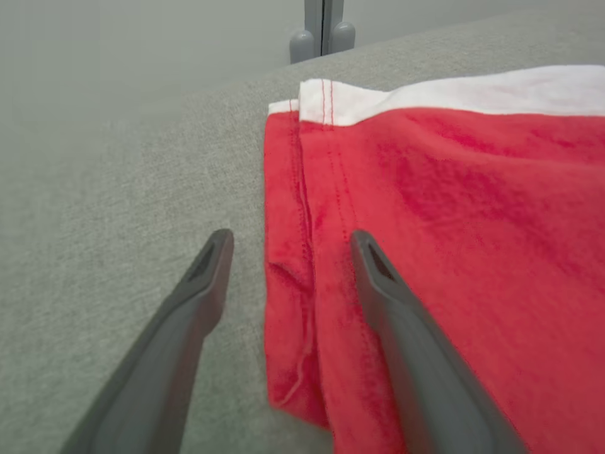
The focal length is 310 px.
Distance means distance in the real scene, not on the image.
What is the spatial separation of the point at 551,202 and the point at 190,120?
172mm

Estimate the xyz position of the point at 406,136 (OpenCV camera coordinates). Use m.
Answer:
(0.042, -0.036, 0.124)

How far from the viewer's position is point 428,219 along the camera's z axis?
0.360ft

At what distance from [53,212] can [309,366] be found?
0.439ft

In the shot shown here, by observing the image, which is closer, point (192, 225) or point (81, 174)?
point (192, 225)

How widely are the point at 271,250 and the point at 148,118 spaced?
12.8 centimetres

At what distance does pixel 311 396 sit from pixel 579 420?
6.6 cm

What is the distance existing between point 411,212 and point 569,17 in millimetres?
274

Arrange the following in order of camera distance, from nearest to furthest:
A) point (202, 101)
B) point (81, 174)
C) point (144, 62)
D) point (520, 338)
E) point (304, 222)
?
1. point (520, 338)
2. point (304, 222)
3. point (81, 174)
4. point (202, 101)
5. point (144, 62)

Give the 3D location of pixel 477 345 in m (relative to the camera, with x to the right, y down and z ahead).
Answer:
(0.048, 0.033, 0.085)

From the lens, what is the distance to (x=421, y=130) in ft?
0.413

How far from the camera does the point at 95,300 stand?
11.0 cm

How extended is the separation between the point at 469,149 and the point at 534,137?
2.7 centimetres

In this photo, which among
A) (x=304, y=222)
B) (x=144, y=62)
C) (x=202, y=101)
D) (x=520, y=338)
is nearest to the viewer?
(x=520, y=338)

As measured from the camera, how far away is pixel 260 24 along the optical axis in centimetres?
42.5

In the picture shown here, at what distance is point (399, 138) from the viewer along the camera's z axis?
0.411 ft

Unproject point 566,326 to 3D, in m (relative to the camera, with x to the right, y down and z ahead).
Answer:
(0.073, 0.028, 0.084)

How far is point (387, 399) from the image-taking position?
0.082 meters

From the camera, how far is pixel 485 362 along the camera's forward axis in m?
0.082

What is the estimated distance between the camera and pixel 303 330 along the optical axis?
9.7cm

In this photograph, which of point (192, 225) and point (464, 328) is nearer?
point (464, 328)

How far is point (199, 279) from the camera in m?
0.085

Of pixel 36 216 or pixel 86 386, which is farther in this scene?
pixel 36 216
